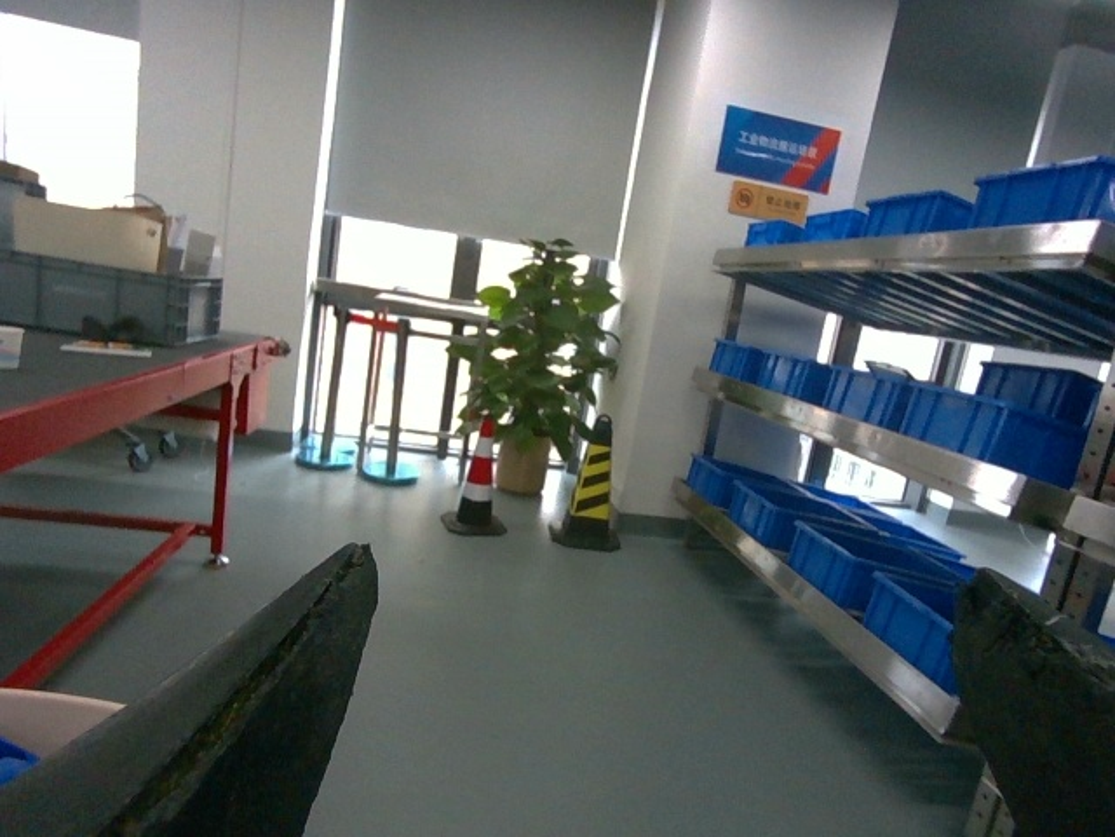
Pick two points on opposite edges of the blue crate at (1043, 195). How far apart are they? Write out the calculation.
True size ≈ 13.6 cm
Edge pixels: (1041, 165), (1045, 221)
Size in pixels = √((1045 − 1041)² + (221 − 165)²) = 56 px
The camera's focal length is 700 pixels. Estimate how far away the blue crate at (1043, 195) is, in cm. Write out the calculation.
Depth = focal length × true size / size in pixels = 700 × 13.6 / 56 = 170.0 cm
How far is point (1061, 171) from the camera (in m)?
1.602
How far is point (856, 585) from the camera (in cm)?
213.0
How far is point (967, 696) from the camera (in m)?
0.094
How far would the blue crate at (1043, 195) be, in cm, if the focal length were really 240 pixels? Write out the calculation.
Depth = focal length × true size / size in pixels = 240 × 13.6 / 56 = 58.3 cm
